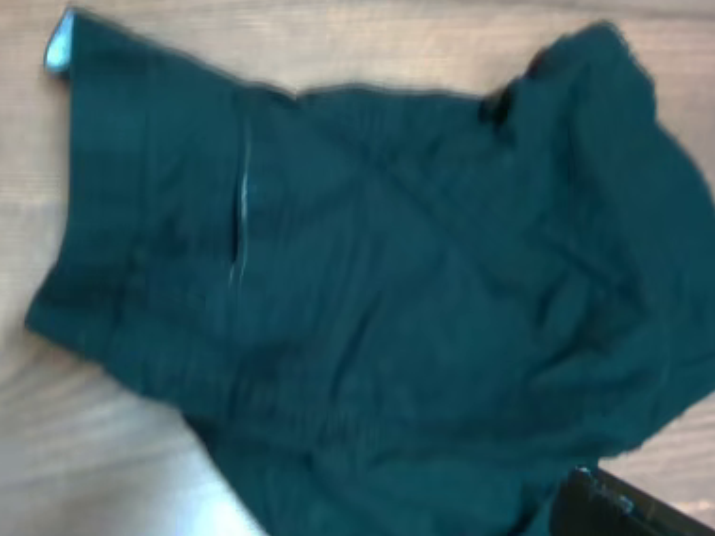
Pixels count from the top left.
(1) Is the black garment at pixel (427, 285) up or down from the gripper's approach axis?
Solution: Down
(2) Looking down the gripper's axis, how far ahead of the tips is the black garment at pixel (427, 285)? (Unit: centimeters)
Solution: 27.5 centimeters
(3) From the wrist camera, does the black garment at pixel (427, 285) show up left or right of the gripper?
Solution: Right
